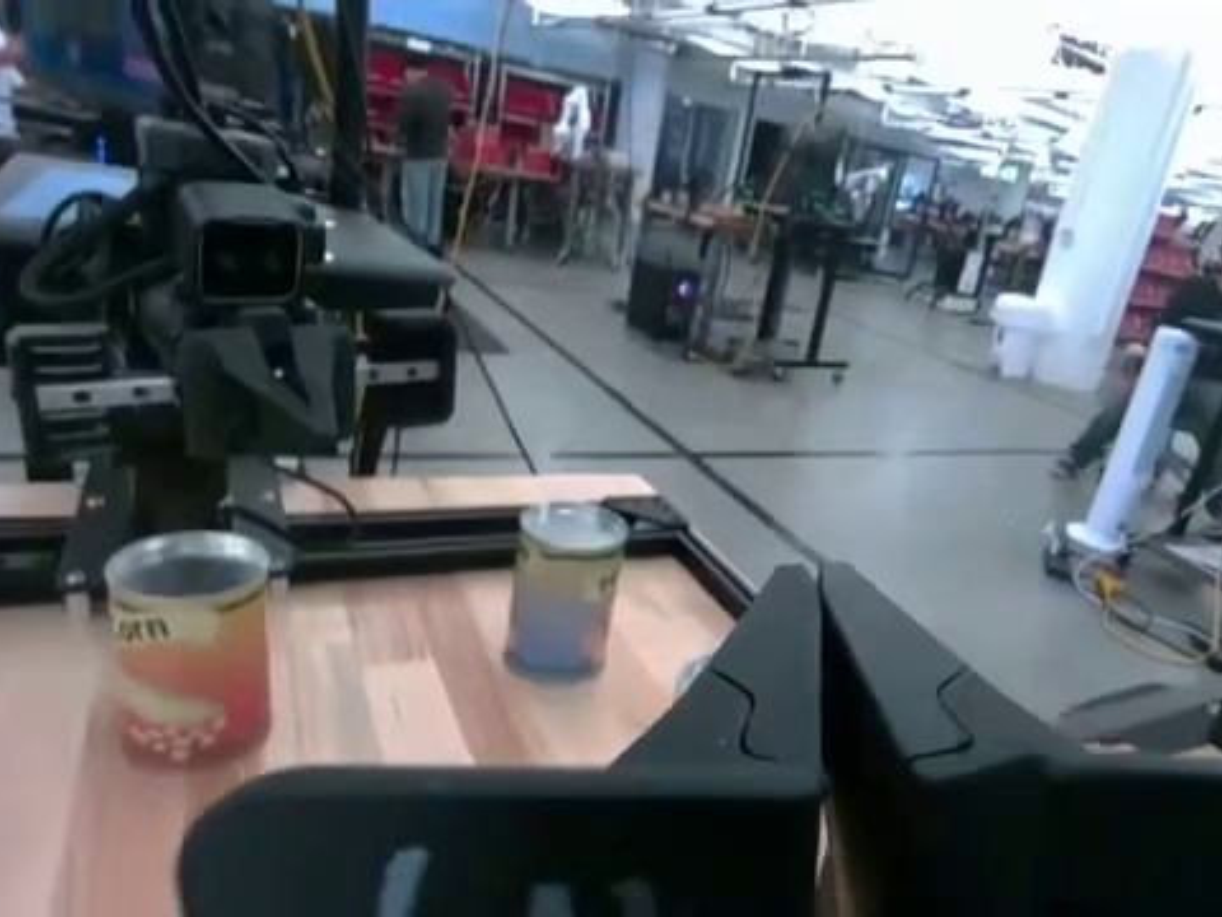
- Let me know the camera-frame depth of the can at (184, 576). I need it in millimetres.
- Around 394 mm.
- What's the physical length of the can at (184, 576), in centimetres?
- 11.6 cm, roughly.
